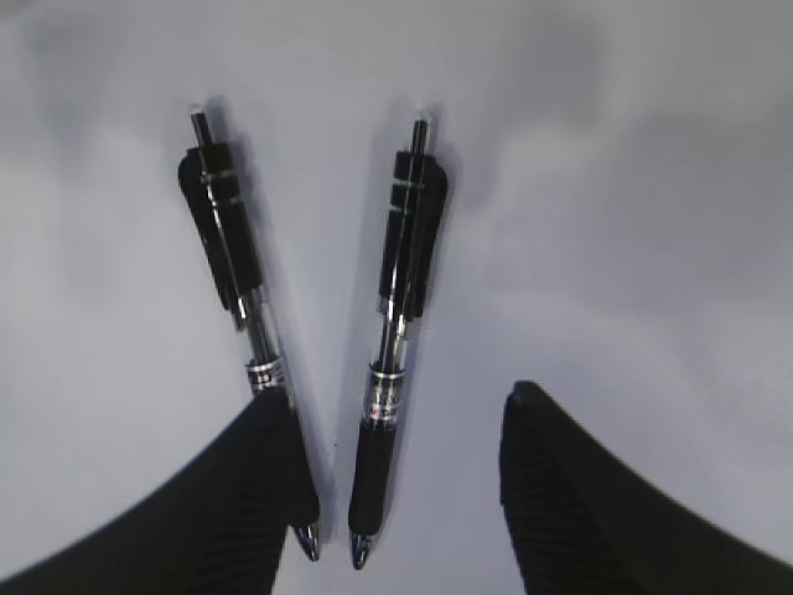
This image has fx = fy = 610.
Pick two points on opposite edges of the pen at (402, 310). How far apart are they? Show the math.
Actual size ≈ 14.0 cm
Edge pixels: (370, 549), (427, 130)
Size in the image = √((427 - 370)² + (549 - 130)²) = 423 px
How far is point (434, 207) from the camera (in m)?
0.175
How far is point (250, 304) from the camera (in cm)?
18.2
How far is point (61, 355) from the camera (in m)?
0.199
